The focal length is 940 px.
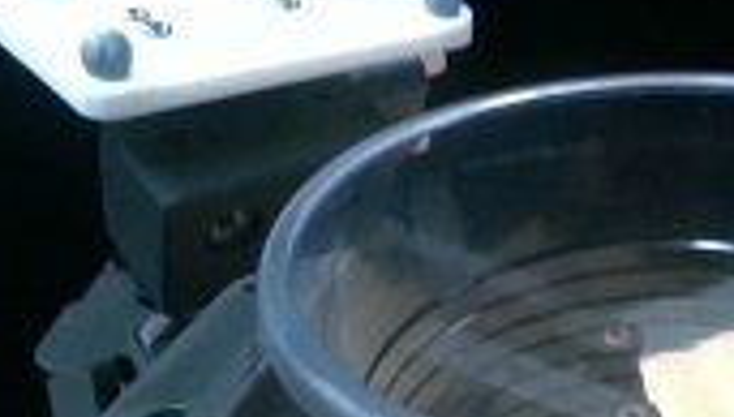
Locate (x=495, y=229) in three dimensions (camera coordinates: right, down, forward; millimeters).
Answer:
(17, 3, 123)

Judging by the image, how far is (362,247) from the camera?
0.099 meters

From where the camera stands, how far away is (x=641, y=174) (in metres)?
0.126

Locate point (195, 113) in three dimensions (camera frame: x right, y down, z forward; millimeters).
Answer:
(-28, -15, 166)

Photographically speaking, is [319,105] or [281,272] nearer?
[281,272]

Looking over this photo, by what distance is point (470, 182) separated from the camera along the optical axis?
0.117 metres

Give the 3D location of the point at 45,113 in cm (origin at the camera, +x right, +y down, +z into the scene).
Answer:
(-32.1, -9.4, 104.7)

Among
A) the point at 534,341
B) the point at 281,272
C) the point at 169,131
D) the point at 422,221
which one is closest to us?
the point at 281,272

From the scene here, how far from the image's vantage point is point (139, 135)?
161 millimetres

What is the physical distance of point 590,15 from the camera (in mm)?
936

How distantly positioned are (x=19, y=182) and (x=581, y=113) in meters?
1.017

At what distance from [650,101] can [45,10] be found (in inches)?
4.09

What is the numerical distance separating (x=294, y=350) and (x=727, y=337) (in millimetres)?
81

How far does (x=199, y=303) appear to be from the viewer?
0.172 meters

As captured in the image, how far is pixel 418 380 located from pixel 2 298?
106.0 centimetres

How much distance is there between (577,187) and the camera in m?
0.126

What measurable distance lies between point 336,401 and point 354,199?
0.034m

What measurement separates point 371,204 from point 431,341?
26 mm

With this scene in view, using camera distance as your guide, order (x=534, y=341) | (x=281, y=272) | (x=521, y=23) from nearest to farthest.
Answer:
(x=281, y=272), (x=534, y=341), (x=521, y=23)

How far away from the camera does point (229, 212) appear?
0.541 ft

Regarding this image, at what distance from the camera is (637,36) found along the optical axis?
94.9cm

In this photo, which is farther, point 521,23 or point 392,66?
point 521,23

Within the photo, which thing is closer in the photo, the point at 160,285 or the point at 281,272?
the point at 281,272
